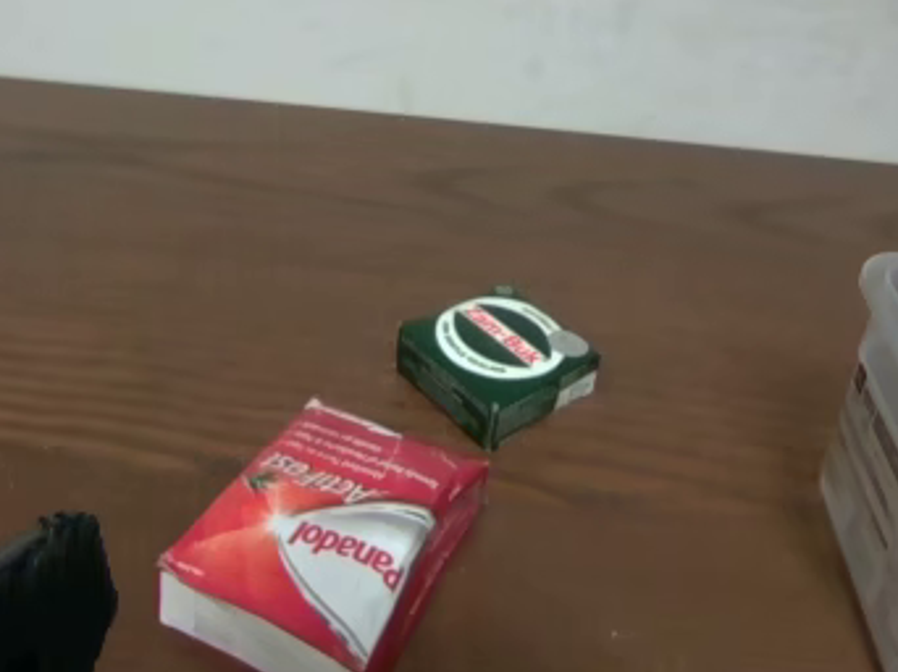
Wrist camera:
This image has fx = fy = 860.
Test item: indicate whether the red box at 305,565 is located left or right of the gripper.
left

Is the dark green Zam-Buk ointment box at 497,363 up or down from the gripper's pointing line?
down

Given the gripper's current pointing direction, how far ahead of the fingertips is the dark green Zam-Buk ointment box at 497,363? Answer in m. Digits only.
0.221

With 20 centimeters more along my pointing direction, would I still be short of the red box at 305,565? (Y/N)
N

